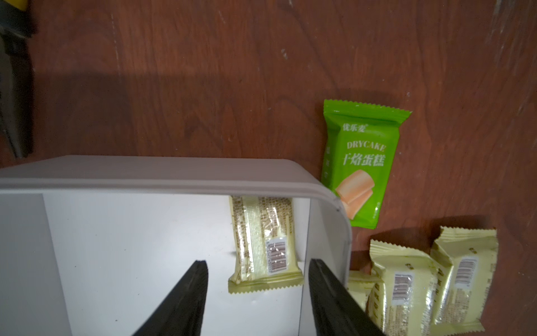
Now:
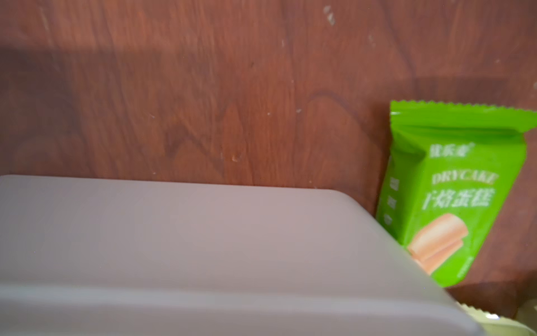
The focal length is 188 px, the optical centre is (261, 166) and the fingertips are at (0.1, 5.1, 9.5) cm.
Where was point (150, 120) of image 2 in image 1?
[176, 114]
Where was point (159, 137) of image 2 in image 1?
[181, 125]
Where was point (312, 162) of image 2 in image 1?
[279, 141]
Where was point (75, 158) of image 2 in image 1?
[124, 139]
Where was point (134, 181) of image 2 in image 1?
[162, 156]
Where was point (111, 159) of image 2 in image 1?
[148, 140]
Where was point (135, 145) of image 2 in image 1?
[165, 130]
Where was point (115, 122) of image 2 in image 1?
[153, 115]
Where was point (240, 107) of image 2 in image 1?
[233, 106]
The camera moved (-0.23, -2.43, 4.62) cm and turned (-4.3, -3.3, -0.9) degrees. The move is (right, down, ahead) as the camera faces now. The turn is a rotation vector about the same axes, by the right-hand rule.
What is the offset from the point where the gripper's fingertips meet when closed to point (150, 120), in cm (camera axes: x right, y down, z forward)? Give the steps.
Match in image 1: (176, 114)
Lens distortion: small
With the camera's turn undone = (176, 114) rotated by (4.3, 3.3, 0.9) degrees = (188, 99)
Parallax in x = 188 - 150 = 38 px
Pixels from centre = 188 - 261 = -73 px
Depth = (focal length × move right - pixels from centre × move ahead) / parallax = (188 × (-0.23) - (-73) × 4.62) / 38 = (-43.24 - (-337.26)) / 38 = 294.02 / 38 = 7.7 cm
Right of the camera ≈ -4.6 cm
Down from the camera ≈ -1.7 cm
From the fingertips = (right, down, depth) - fingertips = (-4.6, -1.7, 7.7) - (0.1, 5.1, 9.5) = (-4.7, -6.8, -1.8) cm
Is that point where the fingertips would close? no
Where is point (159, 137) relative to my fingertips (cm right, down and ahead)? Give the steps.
Match in image 1: (181, 125)
Lens distortion: small
With the camera's turn undone = (181, 125) rotated by (4.3, 3.3, 0.9) degrees = (193, 110)
Parallax in x = 193 - 159 = 34 px
Pixels from centre = 193 - 261 = -68 px
Depth = (focal length × move right - pixels from centre × move ahead) / parallax = (188 × (-0.23) - (-68) × 4.62) / 34 = (-43.24 - (-314.16)) / 34 = 270.92 / 34 = 8.0 cm
Right of the camera = (x - centre x) × depth / focal length = (159 - 261) × 8.0 / 188 = -4.3 cm
Down from the camera = (y - centre y) × depth / focal length = (137 - 166) × 8.0 / 188 = -1.2 cm
From the fingertips = (right, down, depth) - fingertips = (-4.3, -1.2, 8.0) - (0.1, 5.1, 9.5) = (-4.4, -6.3, -1.5) cm
Is that point where the fingertips would close? no
